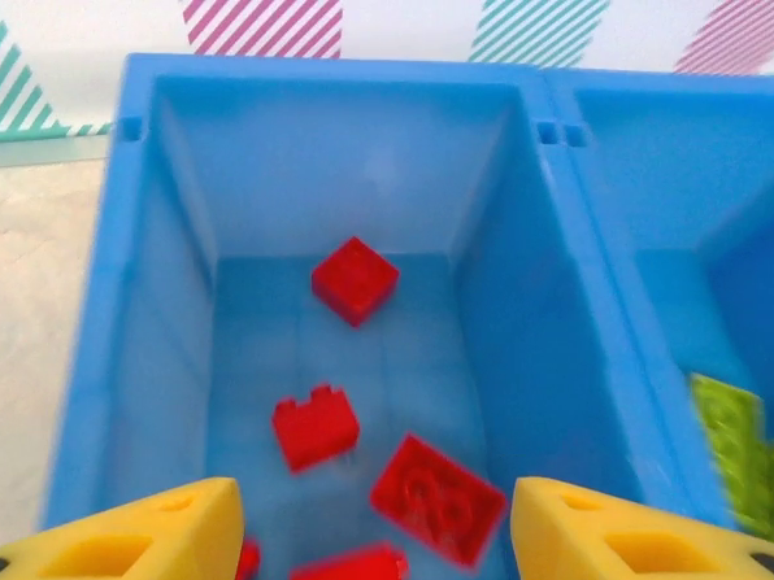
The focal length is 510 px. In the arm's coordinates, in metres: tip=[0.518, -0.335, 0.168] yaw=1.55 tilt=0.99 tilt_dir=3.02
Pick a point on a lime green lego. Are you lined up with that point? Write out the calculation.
Lime green lego: at (731, 411)
Spot straight below the gripper: (335, 557)
Gap right in the image ≈ 0.189 m
Gap up in the image ≈ 0.063 m
Image right, in the arm's axes = (cos(yaw), sin(yaw)) = (cos(1.55), sin(1.55)) = (0.021, 1.000)
Image up, in the arm's axes = (-sin(yaw), cos(yaw)) = (-1.000, 0.021)
Move = gap right · image right + gap up · image up = 0.189 · (0.021, 1.000) + 0.063 · (-1.000, 0.021) = (-0.059, 0.190) m
Goal = tip + move = (0.518, -0.335) + (-0.059, 0.190) = (0.459, -0.145) m
Distance to move = √((-0.059)² + 0.190²) = 0.199 m
Lined up (within 0.02 m)? 0.199 ≥ 0.02, so no
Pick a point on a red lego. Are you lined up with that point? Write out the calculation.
Red lego: at (356, 279)
Spot straight below the gripper: (335, 557)
Gap right in the image ≈ 0.007 m
Gap up in the image ≈ 0.122 m
Image right, in the arm's axes = (cos(yaw), sin(yaw)) = (cos(1.55), sin(1.55)) = (0.021, 1.000)
Image up, in the arm's axes = (-sin(yaw), cos(yaw)) = (-1.000, 0.021)
Move = gap right · image right + gap up · image up = 0.007 · (0.021, 1.000) + 0.122 · (-1.000, 0.021) = (-0.122, 0.010) m
Goal = tip + move = (0.518, -0.335) + (-0.122, 0.010) = (0.396, -0.325) m
Distance to move = √((-0.122)² + 0.010²) = 0.122 m
Lined up (within 0.02 m)? 0.122 ≥ 0.02, so no
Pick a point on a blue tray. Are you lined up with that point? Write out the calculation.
Blue tray: at (508, 353)
Spot straight below the gripper: (335, 557)
Gap right in the image ≈ 0.066 m
Gap up in the image ≈ 0.073 m
Image right, in the arm's axes = (cos(yaw), sin(yaw)) = (cos(1.55), sin(1.55)) = (0.021, 1.000)
Image up, in the arm's axes = (-sin(yaw), cos(yaw)) = (-1.000, 0.021)
Move = gap right · image right + gap up · image up = 0.066 · (0.021, 1.000) + 0.073 · (-1.000, 0.021) = (-0.072, 0.068) m
Goal = tip + move = (0.518, -0.335) + (-0.072, 0.068) = (0.446, -0.267) m
Distance to move = √((-0.072)² + 0.068²) = 0.099 m
Lined up (within 0.02 m)? 0.099 ≥ 0.02, so no
